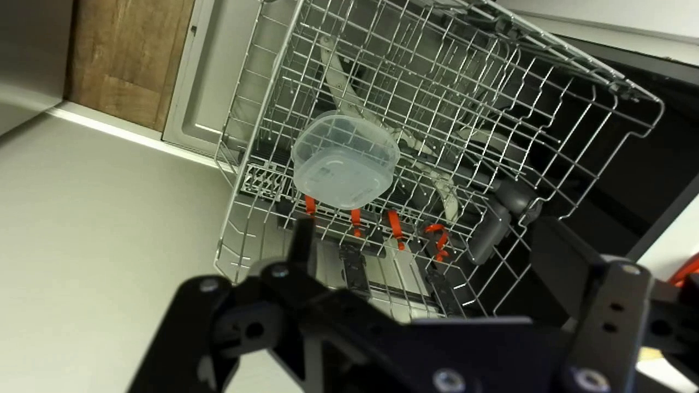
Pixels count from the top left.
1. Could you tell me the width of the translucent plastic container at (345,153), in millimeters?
About 180 millimeters.
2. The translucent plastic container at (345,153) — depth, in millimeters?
About 597 millimeters.
